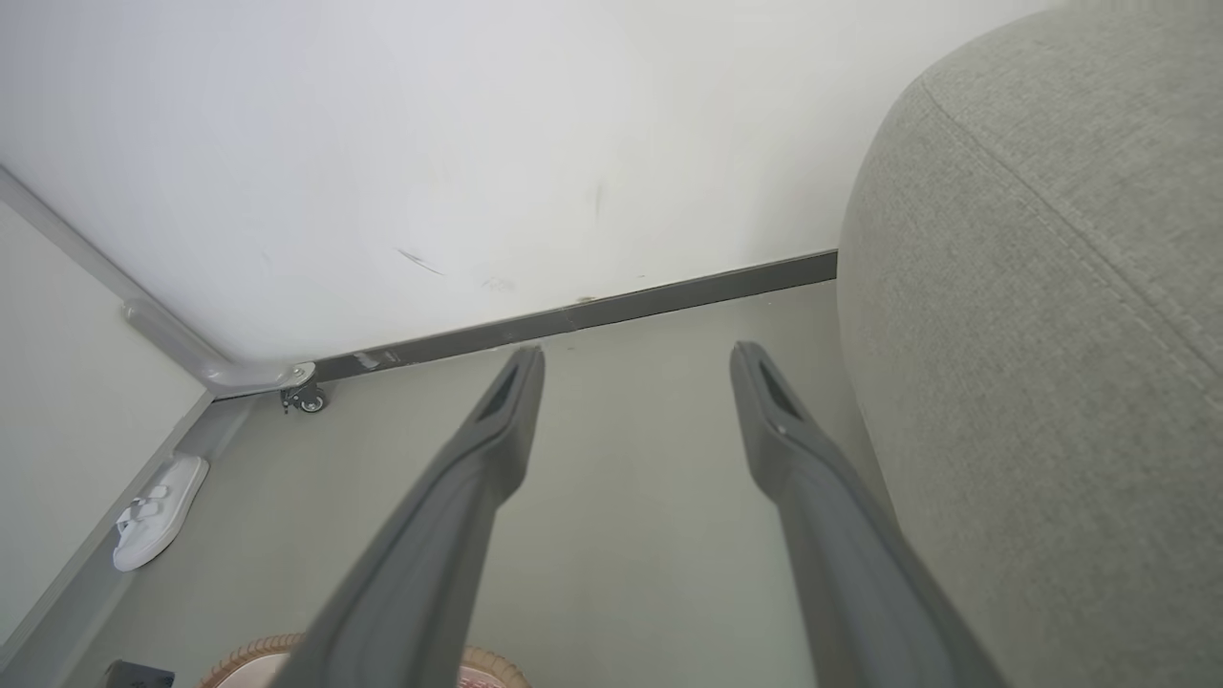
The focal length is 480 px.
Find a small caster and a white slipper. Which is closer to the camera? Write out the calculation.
Small caster: at (303, 397), depth ≈ 75.6 cm
White slipper: at (150, 522), depth ≈ 65.6 cm
Compare the depths: 65.6 < 75.6
Closer: white slipper
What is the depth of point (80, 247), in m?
0.630
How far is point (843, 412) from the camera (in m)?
0.487
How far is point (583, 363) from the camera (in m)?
0.663
